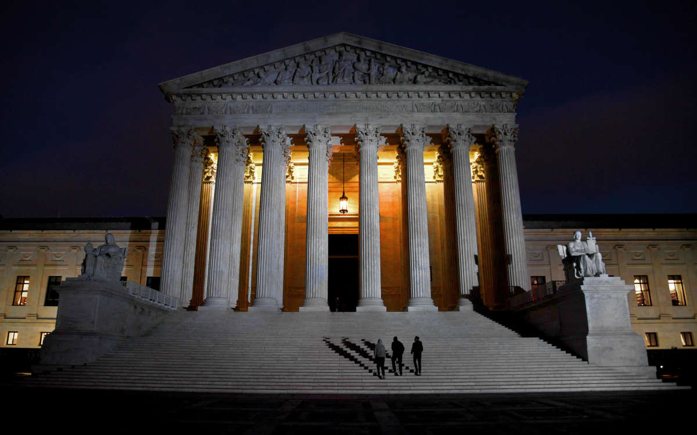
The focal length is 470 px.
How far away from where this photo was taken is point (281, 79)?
98.7 feet

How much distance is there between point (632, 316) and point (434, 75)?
74.7 feet

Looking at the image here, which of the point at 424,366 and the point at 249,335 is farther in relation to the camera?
the point at 249,335

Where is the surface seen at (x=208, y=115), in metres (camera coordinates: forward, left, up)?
(29.98, 8.92, 6.53)

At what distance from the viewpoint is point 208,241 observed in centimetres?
3138

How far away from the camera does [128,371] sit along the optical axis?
16906 millimetres

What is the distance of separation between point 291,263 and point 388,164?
1062 centimetres

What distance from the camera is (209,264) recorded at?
2738 cm

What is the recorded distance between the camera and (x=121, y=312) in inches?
796

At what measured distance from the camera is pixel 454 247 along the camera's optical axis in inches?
1127

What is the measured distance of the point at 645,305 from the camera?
35031 mm

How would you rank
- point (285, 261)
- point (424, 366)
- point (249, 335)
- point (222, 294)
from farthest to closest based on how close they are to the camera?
1. point (285, 261)
2. point (222, 294)
3. point (249, 335)
4. point (424, 366)

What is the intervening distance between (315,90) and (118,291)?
16.7 m

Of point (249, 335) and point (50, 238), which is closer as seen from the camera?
point (249, 335)

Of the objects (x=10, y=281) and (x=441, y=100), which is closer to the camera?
(x=441, y=100)

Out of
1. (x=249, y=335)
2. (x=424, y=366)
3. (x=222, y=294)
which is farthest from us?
(x=222, y=294)

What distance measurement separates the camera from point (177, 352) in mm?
18734

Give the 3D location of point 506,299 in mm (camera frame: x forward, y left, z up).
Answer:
(27750, -9319, -4839)

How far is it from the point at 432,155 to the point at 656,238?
18.8 meters

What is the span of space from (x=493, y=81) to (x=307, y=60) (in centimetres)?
1191

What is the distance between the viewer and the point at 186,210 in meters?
29.1

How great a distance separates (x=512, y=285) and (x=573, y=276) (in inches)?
312

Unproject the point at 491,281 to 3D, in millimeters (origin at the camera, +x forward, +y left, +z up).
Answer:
(29641, -9000, -4069)
